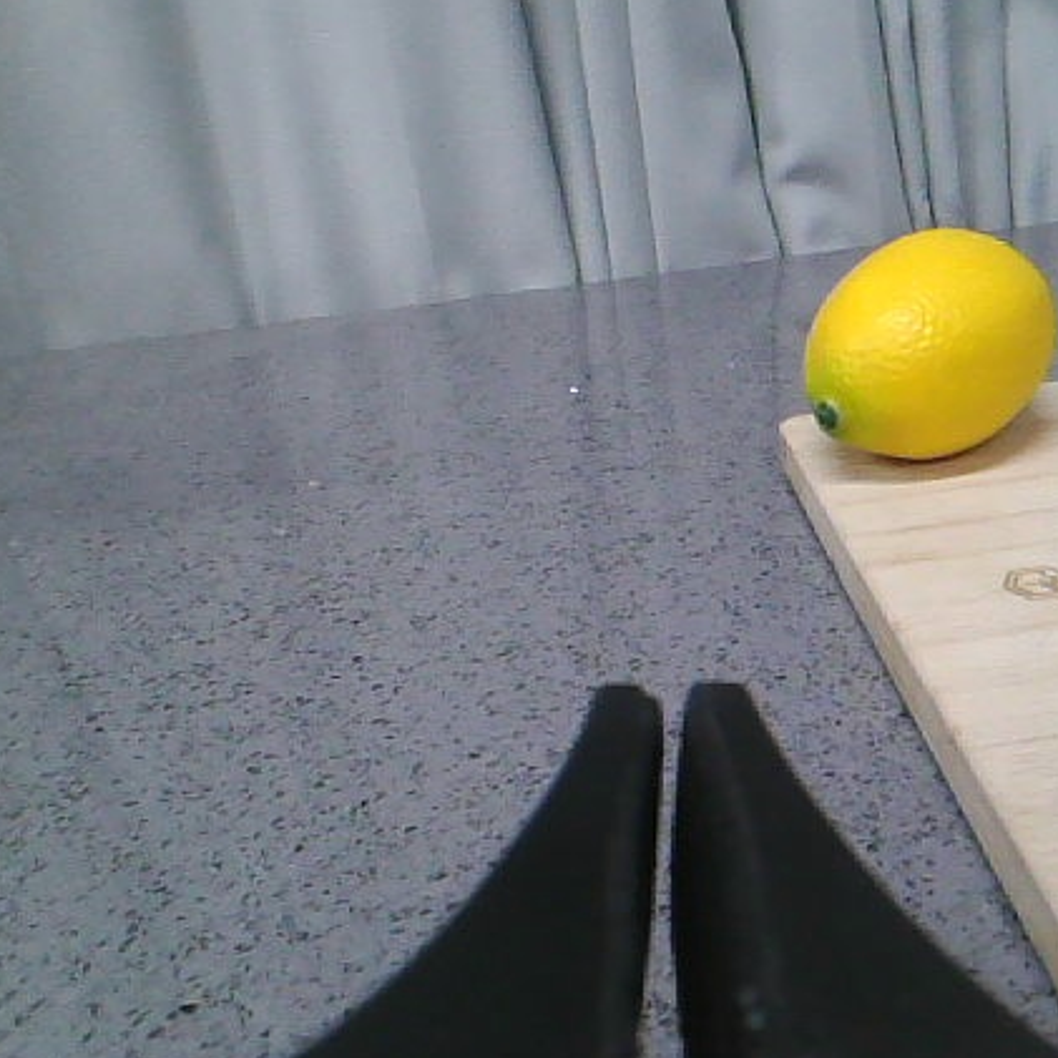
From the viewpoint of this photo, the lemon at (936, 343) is 34.9 centimeters away.
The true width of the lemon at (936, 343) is 7.5 centimeters.
